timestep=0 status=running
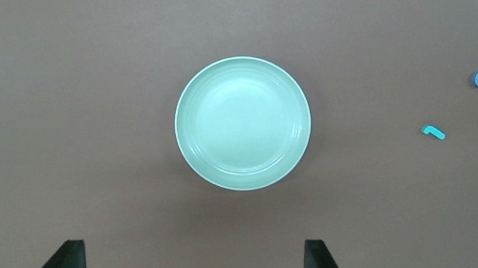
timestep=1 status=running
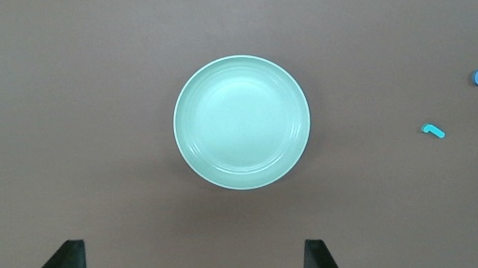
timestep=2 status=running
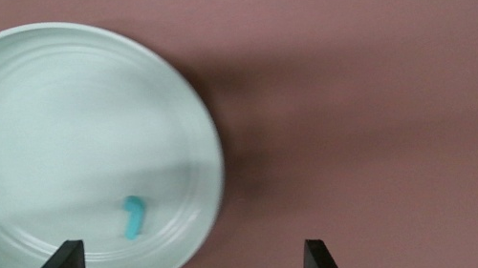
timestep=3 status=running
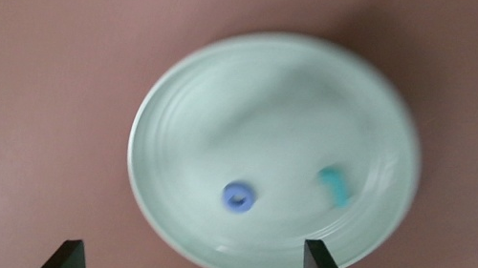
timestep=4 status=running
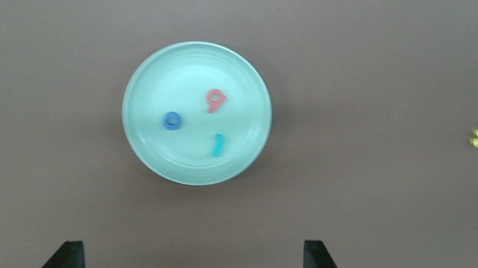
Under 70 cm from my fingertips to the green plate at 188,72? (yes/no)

yes

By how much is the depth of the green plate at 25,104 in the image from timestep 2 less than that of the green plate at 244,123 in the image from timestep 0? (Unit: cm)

30.9 cm

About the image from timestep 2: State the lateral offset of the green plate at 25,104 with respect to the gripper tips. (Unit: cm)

left by 12.2 cm

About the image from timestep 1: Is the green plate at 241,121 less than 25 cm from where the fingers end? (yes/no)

no

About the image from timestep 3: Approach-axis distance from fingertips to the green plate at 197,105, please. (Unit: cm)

10.6 cm

